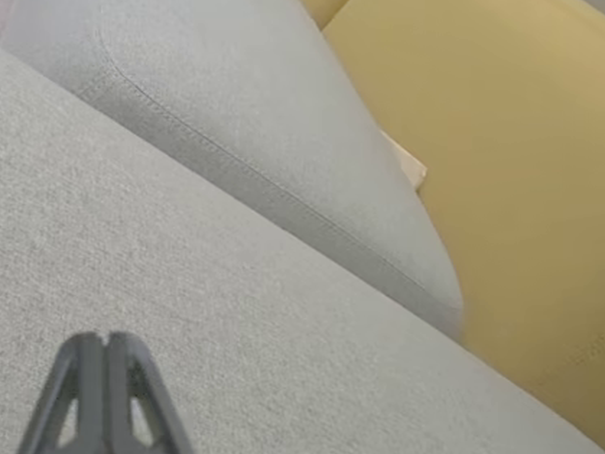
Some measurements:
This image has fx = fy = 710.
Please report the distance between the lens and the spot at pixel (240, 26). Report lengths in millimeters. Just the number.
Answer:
895
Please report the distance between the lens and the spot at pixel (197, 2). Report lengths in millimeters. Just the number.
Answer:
862
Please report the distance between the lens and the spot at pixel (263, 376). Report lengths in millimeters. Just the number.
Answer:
318
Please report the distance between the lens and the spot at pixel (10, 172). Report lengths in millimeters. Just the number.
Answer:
288
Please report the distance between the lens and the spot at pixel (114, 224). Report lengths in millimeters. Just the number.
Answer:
318
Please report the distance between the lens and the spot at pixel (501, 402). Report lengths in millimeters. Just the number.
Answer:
569
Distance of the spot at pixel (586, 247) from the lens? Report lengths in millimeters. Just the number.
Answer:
903
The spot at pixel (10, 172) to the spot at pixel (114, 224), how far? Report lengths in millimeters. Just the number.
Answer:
54
